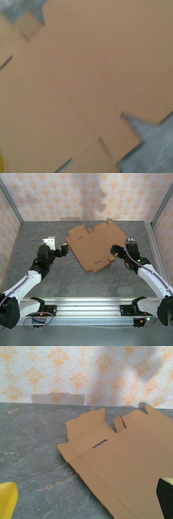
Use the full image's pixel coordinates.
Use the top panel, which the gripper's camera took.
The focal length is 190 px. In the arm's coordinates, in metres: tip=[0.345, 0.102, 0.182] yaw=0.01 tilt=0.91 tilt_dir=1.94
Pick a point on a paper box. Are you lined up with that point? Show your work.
Paper box: at (97, 65)
Where the gripper would land if it went straight down: (150, 164)
Error right in the picture ≈ -0.069 m
Error up in the picture ≈ 0.159 m
Picture right, in the arm's axes = (cos(yaw), sin(yaw)) = (cos(0.01), sin(0.01)) = (1.000, 0.010)
Picture up, in the arm's axes = (-sin(yaw), cos(yaw)) = (-0.010, 1.000)
Move = error right × picture right + error up × picture up = -0.069 × (1.000, 0.010) + 0.159 × (-0.010, 1.000) = (-0.071, 0.158) m
Goal = tip + move = (0.345, 0.102) + (-0.071, 0.158) = (0.274, 0.260) m
Distance to move = √((-0.071)² + 0.158²) = 0.173 m
Lined up (within 0.02 m)? 0.173 ≥ 0.02, so no
